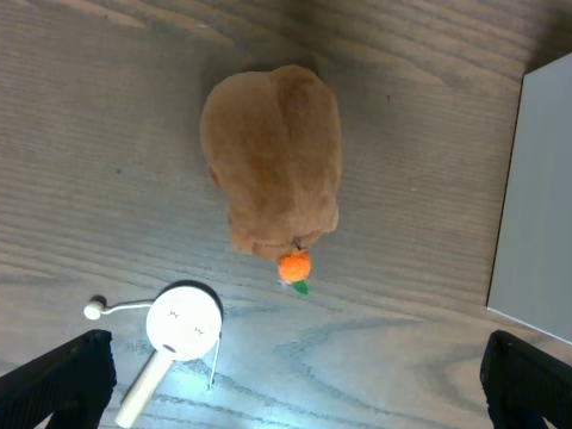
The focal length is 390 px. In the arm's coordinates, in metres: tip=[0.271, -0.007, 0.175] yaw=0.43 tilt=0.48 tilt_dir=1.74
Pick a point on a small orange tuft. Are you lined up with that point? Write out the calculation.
Small orange tuft: at (296, 261)
Going straight down, the gripper lands at: (256, 264)
Error right in the image ~ 0.022 m
Error up in the image ~ 0.007 m
Image right, in the arm's axes = (cos(yaw), sin(yaw)) = (cos(0.43), sin(0.43)) = (0.909, 0.417)
Image up, in the arm's axes = (-sin(yaw), cos(yaw)) = (-0.417, 0.909)
Move = error right * image right + error up * image up = 0.022 * (0.909, 0.417) + 0.007 * (-0.417, 0.909) = (0.017, 0.016) m
New position = tip + move = (0.271, -0.007) + (0.017, 0.016) = (0.288, 0.009) m
Distance to move = sqrt(0.017**2 + 0.016**2) = 0.023 m
Lined up (within 0.02 m)? 0.023 >= 0.02, so no
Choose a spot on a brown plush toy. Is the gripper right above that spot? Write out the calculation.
Brown plush toy: at (269, 112)
Going straight down, the gripper lands at: (256, 264)
Error right in the image ~ 0.002 m
Error up in the image ~ 0.087 m
Image right, in the arm's axes = (cos(yaw), sin(yaw)) = (cos(0.43), sin(0.43)) = (0.909, 0.417)
Image up, in the arm's axes = (-sin(yaw), cos(yaw)) = (-0.417, 0.909)
Move = error right * image right + error up * image up = 0.002 * (0.909, 0.417) + 0.087 * (-0.417, 0.909) = (-0.034, 0.080) m
New position = tip + move = (0.271, -0.007) + (-0.034, 0.080) = (0.237, 0.073) m
Distance to move = sqrt((-0.034)**2 + 0.080**2) = 0.087 m
Lined up (within 0.02 m)? 0.087 >= 0.02, so no
